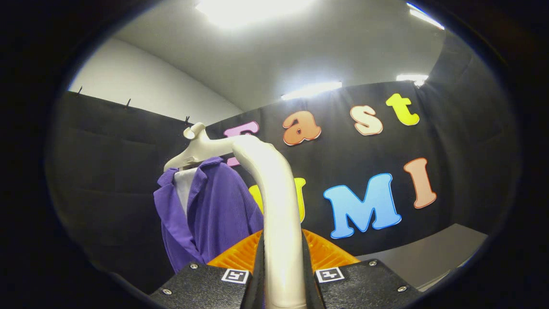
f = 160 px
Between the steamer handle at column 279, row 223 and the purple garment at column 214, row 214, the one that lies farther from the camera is the purple garment.
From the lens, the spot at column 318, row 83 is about 2462 millimeters away.
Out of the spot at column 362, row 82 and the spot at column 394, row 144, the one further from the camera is the spot at column 362, row 82.
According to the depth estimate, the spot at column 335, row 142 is 772 millimeters from the camera.
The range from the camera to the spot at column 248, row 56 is 1815 millimeters.
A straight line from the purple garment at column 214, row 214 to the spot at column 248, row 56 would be 2332 millimeters long.
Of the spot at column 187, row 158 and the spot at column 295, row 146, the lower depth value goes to the spot at column 187, row 158.
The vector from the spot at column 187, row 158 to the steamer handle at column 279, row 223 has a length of 396 millimeters.
